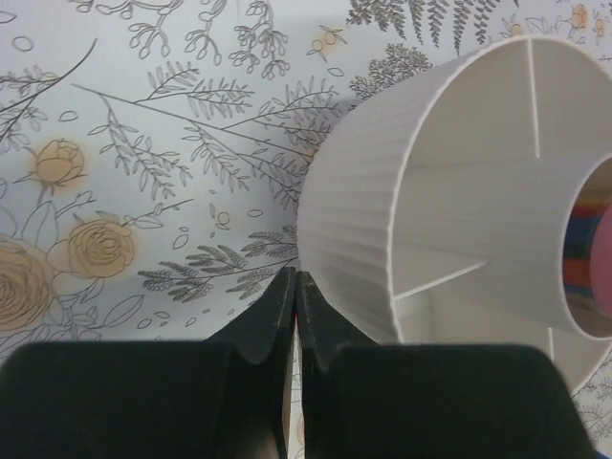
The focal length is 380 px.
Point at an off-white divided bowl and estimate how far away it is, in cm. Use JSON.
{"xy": [443, 186], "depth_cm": 17.6}
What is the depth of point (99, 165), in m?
0.16
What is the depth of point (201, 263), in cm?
18.5
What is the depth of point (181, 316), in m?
0.18
